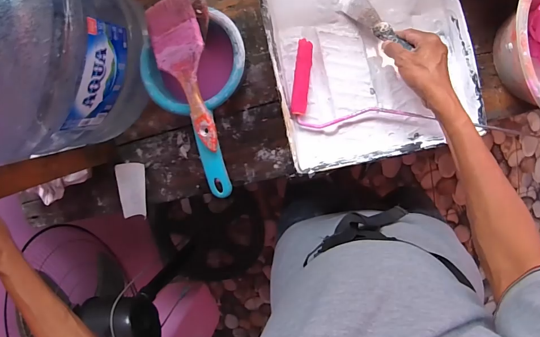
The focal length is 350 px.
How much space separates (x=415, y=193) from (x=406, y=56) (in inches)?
16.19

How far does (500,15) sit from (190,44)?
0.509 m

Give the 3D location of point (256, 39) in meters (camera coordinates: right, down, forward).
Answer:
(-0.025, -0.206, 0.536)

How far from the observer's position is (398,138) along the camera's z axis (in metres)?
0.474

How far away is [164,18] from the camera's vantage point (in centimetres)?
40.1

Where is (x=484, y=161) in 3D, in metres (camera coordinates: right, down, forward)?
(0.233, -0.004, 0.330)

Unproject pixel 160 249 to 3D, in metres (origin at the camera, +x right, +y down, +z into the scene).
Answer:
(-0.472, 0.347, 1.421)

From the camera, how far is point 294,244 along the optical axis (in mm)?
529

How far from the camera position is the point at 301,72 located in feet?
1.545

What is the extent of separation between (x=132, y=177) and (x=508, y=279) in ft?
1.903

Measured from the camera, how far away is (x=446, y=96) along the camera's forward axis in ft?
1.138

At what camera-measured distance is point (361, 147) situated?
478 mm

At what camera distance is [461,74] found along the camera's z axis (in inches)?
17.77

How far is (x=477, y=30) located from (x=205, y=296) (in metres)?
1.378

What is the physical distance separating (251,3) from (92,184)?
0.446 metres

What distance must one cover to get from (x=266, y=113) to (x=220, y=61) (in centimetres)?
11.5

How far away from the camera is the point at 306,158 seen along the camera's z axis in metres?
0.487

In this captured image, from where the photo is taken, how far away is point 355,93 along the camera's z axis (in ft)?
1.565
